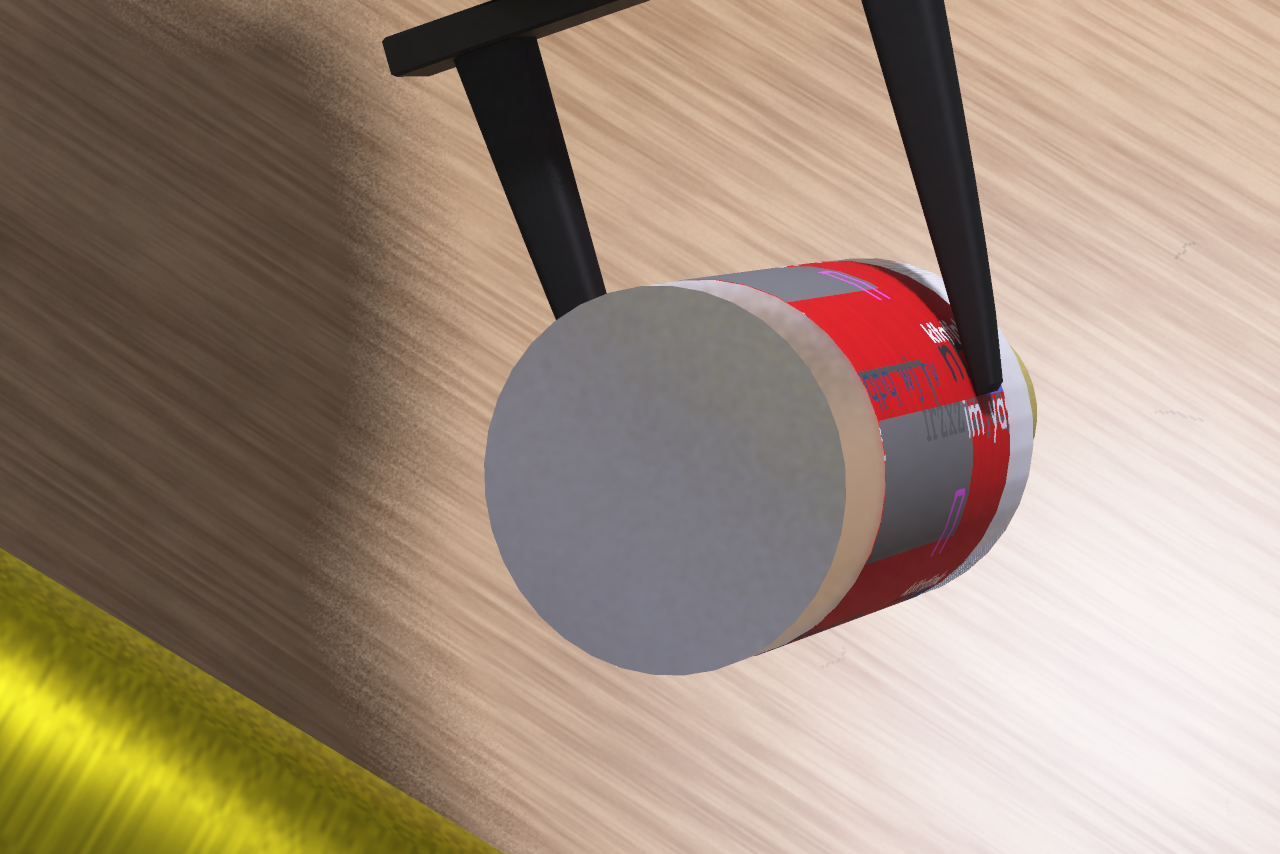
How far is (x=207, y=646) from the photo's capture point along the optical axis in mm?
821

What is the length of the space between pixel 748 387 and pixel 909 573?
0.05 meters

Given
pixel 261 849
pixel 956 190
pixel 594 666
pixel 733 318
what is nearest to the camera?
pixel 261 849

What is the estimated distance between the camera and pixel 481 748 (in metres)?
0.81

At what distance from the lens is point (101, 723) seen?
34.6 cm

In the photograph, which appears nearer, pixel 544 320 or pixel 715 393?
pixel 715 393

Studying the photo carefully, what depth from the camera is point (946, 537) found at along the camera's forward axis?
1.862 feet

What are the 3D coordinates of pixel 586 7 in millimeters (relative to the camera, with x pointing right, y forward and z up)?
(-8, 585, 60)

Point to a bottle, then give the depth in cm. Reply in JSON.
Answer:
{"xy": [749, 460], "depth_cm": 52.6}

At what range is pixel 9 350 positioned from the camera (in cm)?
84.6

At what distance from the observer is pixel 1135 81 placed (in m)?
0.87

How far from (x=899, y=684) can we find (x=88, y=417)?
175 millimetres

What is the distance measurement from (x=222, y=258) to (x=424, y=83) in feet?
0.19

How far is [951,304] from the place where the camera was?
1.876 ft

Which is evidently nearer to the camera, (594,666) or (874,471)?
(874,471)

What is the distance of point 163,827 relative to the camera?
1.129 feet

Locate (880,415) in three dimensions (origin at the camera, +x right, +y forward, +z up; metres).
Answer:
(0.031, 0.536, 0.002)

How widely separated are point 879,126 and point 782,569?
1.144 feet
